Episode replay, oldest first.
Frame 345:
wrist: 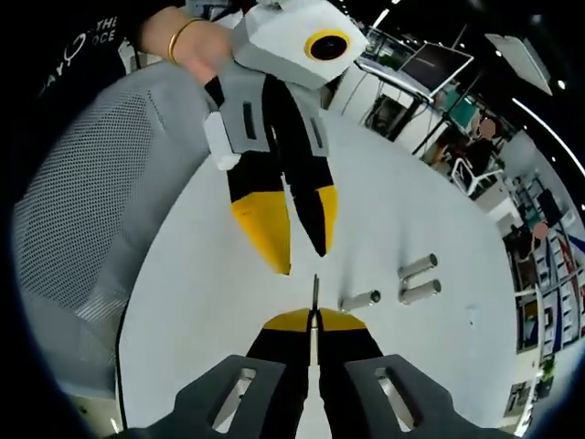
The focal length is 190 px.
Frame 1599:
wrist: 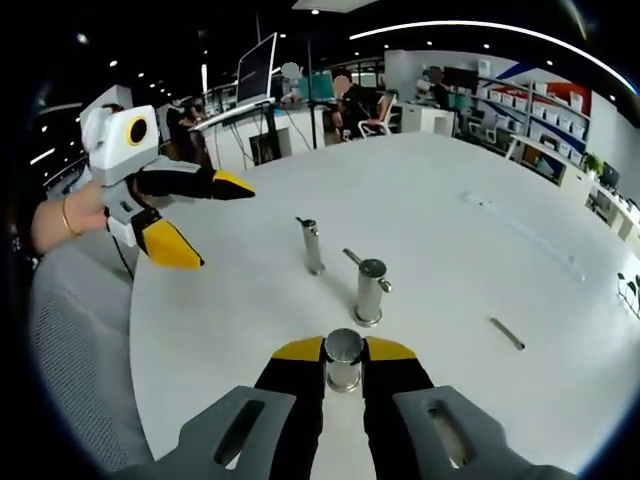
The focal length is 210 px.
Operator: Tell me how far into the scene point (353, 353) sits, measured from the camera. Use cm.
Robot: 9.4 centimetres.
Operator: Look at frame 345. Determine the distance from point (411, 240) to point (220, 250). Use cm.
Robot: 30.6 centimetres.
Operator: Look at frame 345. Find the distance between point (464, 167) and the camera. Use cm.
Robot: 156.1 centimetres.
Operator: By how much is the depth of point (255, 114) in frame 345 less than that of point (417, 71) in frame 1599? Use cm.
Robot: 321.5 centimetres.
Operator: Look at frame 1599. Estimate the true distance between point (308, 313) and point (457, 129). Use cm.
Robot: 479.1 centimetres.
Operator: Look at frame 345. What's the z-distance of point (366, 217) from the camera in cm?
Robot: 29.9 centimetres.
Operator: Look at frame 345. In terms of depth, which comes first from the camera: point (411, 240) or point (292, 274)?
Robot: Point (292, 274).
